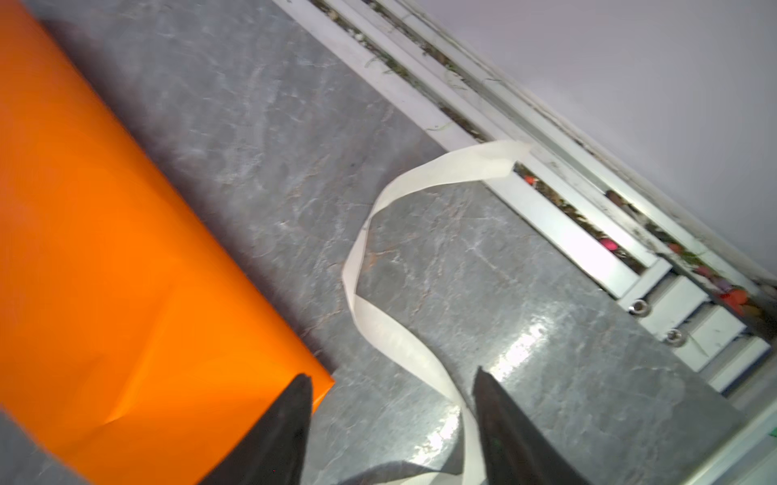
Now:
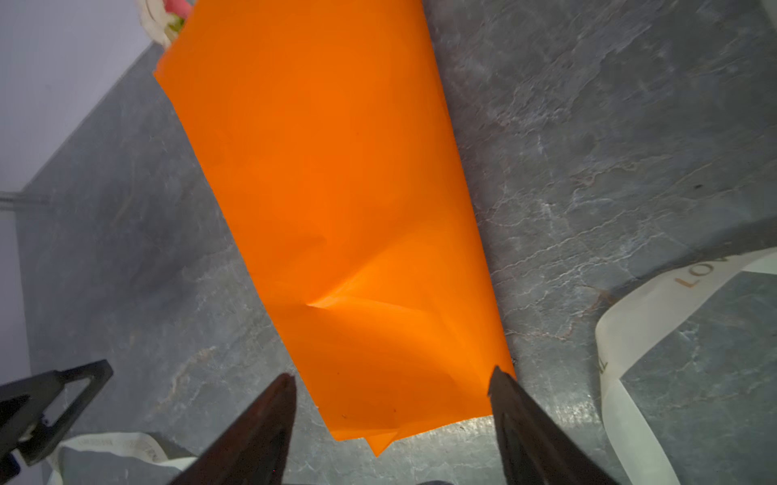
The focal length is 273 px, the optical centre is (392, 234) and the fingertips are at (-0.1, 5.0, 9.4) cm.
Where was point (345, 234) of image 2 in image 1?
[120, 338]
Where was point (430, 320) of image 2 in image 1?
[224, 363]
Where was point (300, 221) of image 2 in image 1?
[74, 352]
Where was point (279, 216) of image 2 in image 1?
[51, 359]
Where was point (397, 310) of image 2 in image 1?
[189, 373]
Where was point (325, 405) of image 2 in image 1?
out of view
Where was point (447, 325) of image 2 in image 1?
[239, 359]
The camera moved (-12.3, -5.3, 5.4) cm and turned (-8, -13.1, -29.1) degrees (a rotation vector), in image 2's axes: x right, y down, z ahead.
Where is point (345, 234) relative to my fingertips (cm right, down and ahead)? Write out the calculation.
Match in image 1: (120, 338)
Lens distortion: small
Corrected for the turn = (120, 338) rotated by (8, 13.1, 29.1) degrees = (219, 180)
Parallax in x = 219 - 345 = -126 px
Pixels from centre = 219 - 392 = -173 px
Depth = (focal length * move right - pixels from centre * move ahead) / parallax = (273 * (-12.3) - (-173) * 5.4) / (-126) = (-3357.9 - (-934.2)) / (-126) = -2423.7 / (-126) = 19.2 cm
Right of the camera = (x - centre x) * depth / focal length = (345 - 392) * 19.2 / 273 = -3.3 cm
Down from the camera = (y - centre y) * depth / focal length = (234 - 234) * 19.2 / 273 = 0.0 cm
Offset = (right, down, depth) - fingertips = (-3.3, 0.0, 19.2) - (-0.1, 5.0, 9.4) = (-3.2, -5.0, 9.8) cm
Between the fingers? no
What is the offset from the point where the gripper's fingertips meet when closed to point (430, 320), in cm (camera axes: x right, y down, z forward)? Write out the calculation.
Match in image 1: (224, 363)
Lens distortion: small
Corrected for the turn = (224, 363) rotated by (8, 13.1, 29.1) degrees = (277, 241)
Parallax in x = 277 - 430 = -153 px
Pixels from centre = 277 - 392 = -115 px
Depth = (focal length * move right - pixels from centre * move ahead) / parallax = (273 * (-12.3) - (-115) * 5.4) / (-153) = (-3357.9 - (-621)) / (-153) = -2736.9 / (-153) = 17.9 cm
Right of the camera ~ 2.5 cm
Down from the camera ~ 5.3 cm
Offset = (right, down, depth) - fingertips = (2.5, 5.3, 17.9) - (-0.1, 5.0, 9.4) = (2.6, 0.3, 8.5) cm
Between the fingers? no
